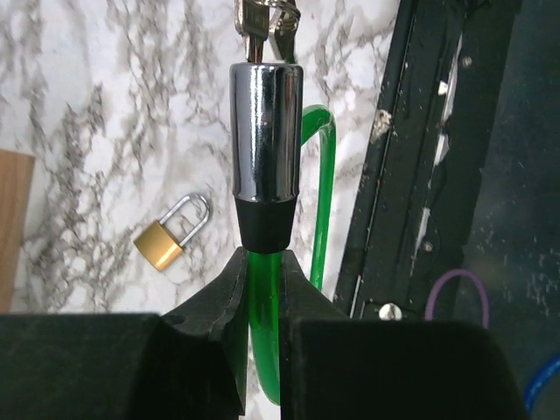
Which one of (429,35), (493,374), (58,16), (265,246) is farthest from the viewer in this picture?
(58,16)

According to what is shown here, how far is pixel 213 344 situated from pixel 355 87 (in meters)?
0.442

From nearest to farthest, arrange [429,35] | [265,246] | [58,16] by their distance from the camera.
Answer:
1. [265,246]
2. [429,35]
3. [58,16]

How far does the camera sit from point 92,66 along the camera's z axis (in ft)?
1.553

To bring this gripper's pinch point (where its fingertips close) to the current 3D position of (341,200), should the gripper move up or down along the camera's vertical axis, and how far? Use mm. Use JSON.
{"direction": "up", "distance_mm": 36}

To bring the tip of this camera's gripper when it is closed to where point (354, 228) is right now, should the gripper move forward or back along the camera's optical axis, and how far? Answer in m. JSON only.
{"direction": "forward", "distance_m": 0.310}

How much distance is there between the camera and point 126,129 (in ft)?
1.550

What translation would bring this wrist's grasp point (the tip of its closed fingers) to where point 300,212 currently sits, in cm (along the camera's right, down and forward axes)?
(3.1, -2.1, 30.8)

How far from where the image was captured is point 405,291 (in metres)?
0.447

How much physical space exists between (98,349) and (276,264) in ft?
0.287

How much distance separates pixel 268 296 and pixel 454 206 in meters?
0.394

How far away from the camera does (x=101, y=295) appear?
1.585ft

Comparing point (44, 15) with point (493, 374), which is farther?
point (44, 15)

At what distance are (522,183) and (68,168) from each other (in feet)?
2.007

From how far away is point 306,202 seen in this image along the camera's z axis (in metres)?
0.456

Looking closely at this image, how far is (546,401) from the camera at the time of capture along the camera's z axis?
431 millimetres

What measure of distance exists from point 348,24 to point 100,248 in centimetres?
45.5

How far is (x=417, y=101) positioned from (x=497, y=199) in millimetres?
161

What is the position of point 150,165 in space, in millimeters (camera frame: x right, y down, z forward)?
(-181, -67, 471)

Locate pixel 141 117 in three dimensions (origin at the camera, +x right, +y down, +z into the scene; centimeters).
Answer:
(-19.5, -13.3, 47.0)

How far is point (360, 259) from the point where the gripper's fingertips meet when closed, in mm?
333

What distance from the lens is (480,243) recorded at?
0.438 metres

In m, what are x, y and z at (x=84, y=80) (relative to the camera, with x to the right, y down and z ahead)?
(-0.277, -0.188, 0.475)

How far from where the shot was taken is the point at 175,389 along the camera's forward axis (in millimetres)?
51

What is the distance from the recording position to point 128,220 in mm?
476

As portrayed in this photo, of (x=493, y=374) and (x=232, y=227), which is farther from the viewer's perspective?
(x=232, y=227)

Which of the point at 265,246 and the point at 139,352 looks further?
the point at 265,246
